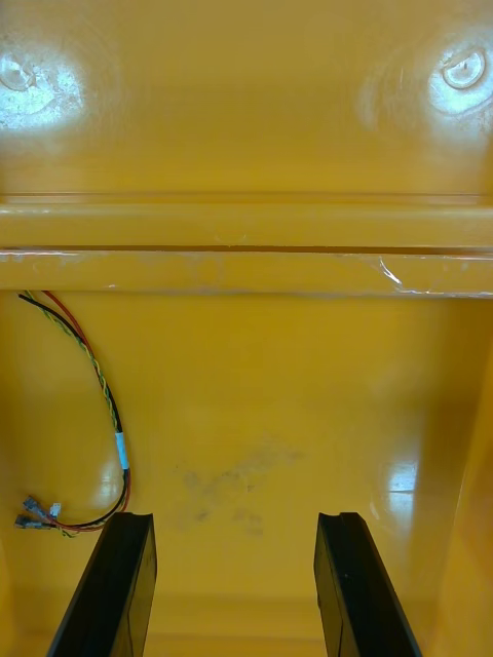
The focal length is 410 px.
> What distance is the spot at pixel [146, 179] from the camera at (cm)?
20.1cm
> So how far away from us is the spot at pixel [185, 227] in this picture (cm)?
14.5cm
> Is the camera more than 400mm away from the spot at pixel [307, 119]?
No
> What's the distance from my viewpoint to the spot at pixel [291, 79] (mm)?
186mm
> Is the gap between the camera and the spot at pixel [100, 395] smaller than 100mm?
No
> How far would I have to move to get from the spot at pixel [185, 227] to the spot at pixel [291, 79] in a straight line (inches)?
3.9in
